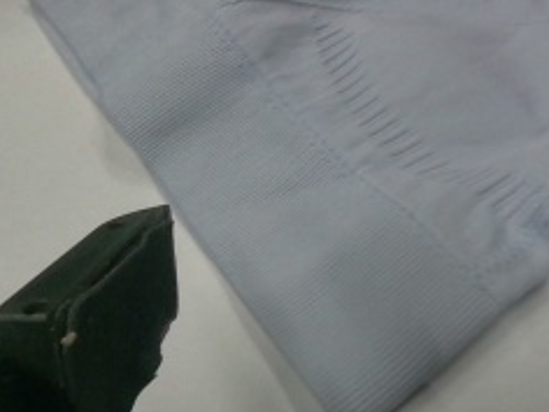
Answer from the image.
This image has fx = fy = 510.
Prompt: Identify the one closer to the camera: the surface at [333, 212] or the surface at [382, 57].
Response: surface at [333, 212]

Prompt: Identify the one closer to the camera: the surface at [277, 245] or the surface at [359, 15].
Response: surface at [277, 245]

Prompt: Identify the one closer to the camera: the surface at [375, 5] or the surface at [194, 222].
Response: surface at [194, 222]

Prompt: how far away is the surface at [136, 189] from the camera in this shot
Report lengths in centimeters.
Response: 20.0

